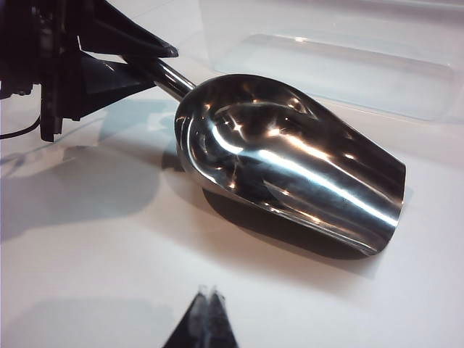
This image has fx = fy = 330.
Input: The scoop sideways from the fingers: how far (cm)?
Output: right by 2.6 centimeters
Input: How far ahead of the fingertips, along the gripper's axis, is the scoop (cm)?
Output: 13.6 centimeters
